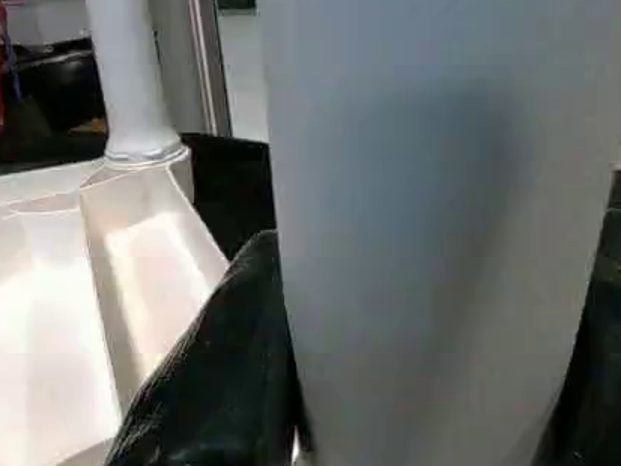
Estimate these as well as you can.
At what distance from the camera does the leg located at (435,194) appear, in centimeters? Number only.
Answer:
5.1
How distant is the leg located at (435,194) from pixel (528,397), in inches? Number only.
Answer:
1.2
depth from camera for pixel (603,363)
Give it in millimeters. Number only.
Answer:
62
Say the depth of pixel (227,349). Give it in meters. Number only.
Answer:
0.063
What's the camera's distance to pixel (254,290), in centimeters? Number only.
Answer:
7.2
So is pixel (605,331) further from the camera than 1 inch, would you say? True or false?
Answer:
true
